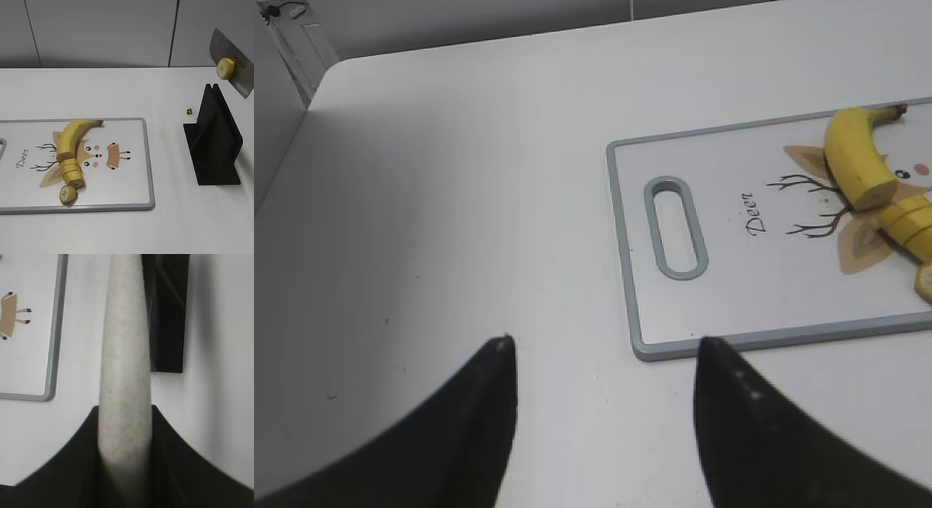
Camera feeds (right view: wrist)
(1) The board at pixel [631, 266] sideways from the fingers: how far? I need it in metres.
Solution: right by 0.023 m
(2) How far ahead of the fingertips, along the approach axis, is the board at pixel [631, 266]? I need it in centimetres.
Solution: around 27.2 cm
